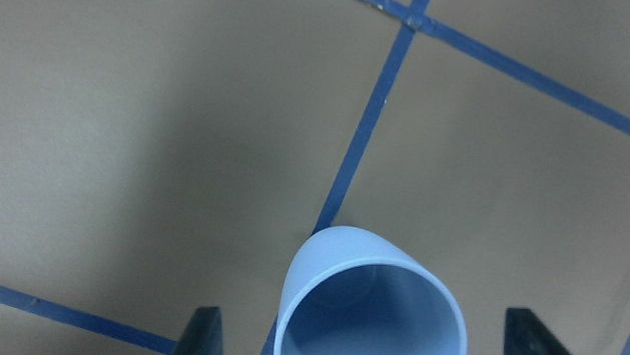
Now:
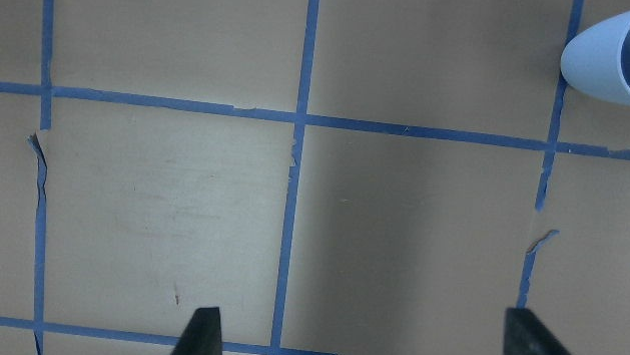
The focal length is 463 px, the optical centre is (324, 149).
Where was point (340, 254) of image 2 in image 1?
out of view
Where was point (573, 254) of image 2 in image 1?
out of view
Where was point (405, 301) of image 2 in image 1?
out of view
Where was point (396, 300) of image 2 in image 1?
out of view
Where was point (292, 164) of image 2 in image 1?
out of view
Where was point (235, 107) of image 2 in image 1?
out of view
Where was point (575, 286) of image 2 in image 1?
out of view
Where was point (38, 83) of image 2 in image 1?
out of view
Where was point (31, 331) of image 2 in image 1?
out of view
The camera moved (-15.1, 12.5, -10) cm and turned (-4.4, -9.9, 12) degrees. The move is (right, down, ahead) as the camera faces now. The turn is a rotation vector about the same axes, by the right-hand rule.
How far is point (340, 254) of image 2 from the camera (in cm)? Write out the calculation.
In image 1: out of view, so can't triangulate
Estimated depth: about 45.6 cm
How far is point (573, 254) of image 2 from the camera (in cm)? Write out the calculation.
In image 1: out of view, so can't triangulate
Estimated depth: about 45.6 cm
